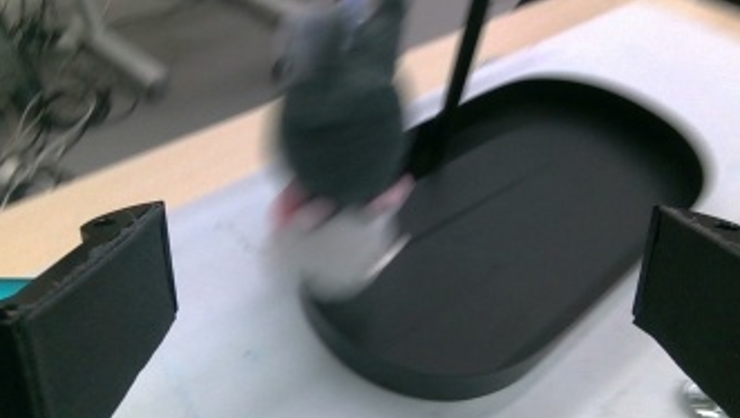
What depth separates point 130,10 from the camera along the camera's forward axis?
1758mm

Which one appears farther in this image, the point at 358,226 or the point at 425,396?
the point at 425,396

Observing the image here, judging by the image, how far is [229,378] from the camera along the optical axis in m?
0.232

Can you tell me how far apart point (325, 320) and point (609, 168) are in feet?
0.807

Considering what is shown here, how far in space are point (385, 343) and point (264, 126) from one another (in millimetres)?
219

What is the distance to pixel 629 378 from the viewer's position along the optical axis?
0.812 feet

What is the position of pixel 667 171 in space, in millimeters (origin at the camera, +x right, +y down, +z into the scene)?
(215, -28, 355)

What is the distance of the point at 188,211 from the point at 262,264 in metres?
0.066

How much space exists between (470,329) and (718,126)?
30.2cm

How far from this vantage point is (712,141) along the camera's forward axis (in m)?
0.386

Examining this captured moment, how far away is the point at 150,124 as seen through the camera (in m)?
1.331

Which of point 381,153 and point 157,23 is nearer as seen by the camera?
point 381,153

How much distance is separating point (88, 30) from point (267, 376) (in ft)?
5.338

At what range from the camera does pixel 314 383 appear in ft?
0.768

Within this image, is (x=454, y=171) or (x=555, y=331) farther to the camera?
(x=454, y=171)

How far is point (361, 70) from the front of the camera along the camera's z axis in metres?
0.171

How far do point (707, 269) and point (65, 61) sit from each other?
180.4cm

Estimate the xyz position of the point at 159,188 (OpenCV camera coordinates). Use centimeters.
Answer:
(-14.9, -1.4, 33.7)

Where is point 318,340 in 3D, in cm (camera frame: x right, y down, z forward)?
(-2.7, 6.7, 24.9)

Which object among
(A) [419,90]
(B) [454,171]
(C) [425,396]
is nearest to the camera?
(C) [425,396]

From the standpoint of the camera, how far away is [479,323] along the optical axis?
0.260 metres

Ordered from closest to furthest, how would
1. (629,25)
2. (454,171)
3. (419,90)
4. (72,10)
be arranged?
(454,171) → (419,90) → (629,25) → (72,10)

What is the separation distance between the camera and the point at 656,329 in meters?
0.092
